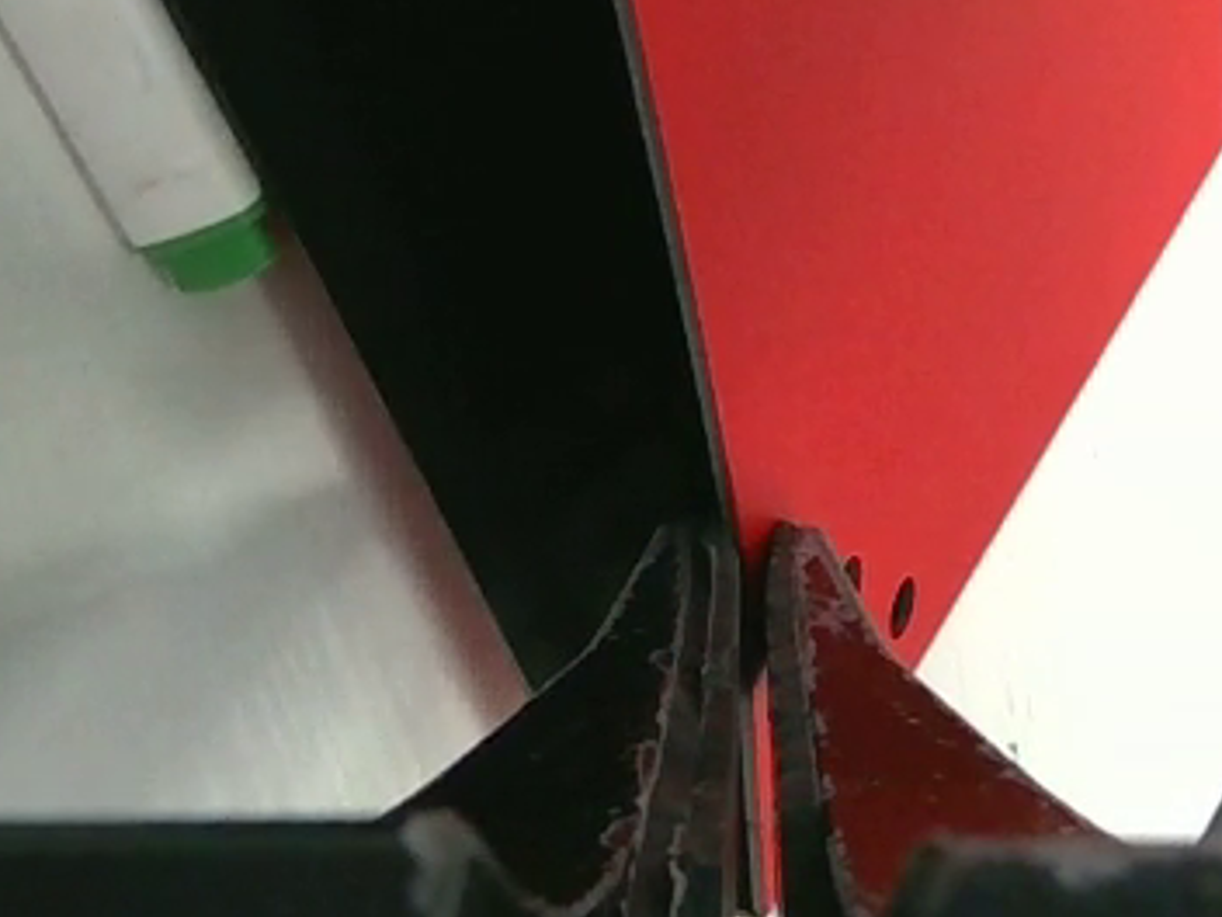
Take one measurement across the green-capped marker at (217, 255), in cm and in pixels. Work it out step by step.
Physical span: about 1.0 cm
Opposite edges: (163, 276), (270, 235)
Span in pixels = sqrt((270 - 163)^2 + (276 - 235)^2) = 115 px
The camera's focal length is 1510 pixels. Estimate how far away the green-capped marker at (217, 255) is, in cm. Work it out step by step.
Distance = focal length * physical span / span in pixels = 1510 * 1.0 / 115 = 13.1 cm
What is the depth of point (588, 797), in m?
0.081
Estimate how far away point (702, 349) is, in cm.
12.7
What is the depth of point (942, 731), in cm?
9.2
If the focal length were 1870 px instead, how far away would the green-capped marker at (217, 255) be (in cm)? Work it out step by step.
Distance = focal length * physical span / span in pixels = 1870 * 1.0 / 115 = 16.3 cm
